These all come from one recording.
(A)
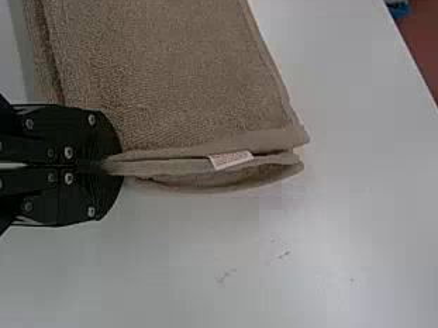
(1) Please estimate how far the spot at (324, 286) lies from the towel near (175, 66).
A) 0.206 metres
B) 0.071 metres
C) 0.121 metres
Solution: A
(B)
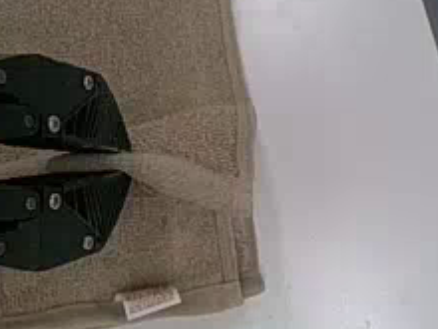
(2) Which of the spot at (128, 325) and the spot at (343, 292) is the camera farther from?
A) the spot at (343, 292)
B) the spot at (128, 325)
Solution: A
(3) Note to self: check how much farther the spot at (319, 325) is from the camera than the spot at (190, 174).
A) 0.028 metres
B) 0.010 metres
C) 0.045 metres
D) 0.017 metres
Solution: C
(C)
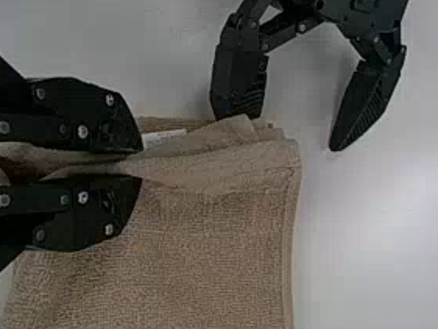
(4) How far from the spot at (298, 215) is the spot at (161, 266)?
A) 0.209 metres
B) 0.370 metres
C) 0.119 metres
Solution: C
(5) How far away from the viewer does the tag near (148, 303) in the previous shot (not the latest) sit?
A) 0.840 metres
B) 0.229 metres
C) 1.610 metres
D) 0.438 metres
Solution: B
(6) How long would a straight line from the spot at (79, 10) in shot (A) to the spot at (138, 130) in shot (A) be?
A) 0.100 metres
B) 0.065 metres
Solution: A
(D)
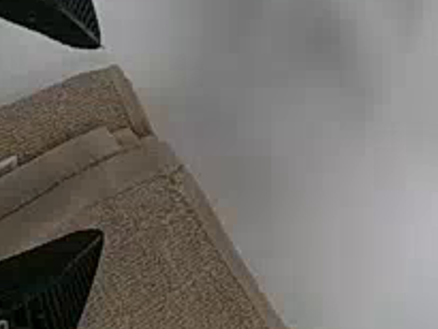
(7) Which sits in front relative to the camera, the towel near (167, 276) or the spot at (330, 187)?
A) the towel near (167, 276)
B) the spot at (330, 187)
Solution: A
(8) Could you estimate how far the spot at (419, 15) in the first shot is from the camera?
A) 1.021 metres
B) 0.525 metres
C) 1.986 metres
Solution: C
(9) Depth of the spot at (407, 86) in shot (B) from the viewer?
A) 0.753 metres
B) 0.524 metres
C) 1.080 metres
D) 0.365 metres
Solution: D
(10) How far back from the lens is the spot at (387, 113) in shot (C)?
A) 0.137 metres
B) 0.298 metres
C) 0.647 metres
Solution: B
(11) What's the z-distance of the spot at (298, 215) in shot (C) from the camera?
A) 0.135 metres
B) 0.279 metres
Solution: B
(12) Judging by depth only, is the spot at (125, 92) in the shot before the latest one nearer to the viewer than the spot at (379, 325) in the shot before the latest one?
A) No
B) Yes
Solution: B
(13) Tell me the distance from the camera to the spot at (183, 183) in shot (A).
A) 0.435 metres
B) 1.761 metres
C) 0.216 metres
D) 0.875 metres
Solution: C
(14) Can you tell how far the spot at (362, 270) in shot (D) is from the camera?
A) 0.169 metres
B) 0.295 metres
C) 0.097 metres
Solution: B
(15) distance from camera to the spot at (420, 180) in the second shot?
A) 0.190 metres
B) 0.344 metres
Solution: B
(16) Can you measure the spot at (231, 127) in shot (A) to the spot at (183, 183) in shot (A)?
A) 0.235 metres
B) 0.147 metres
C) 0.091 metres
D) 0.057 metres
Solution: D
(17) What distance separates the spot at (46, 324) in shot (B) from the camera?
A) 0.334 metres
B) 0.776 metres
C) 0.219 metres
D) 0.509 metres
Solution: C
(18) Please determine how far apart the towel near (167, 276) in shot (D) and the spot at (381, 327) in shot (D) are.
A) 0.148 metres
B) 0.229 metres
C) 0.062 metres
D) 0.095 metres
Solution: A
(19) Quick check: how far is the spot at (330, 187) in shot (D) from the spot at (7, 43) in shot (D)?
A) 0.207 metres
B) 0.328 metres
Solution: A
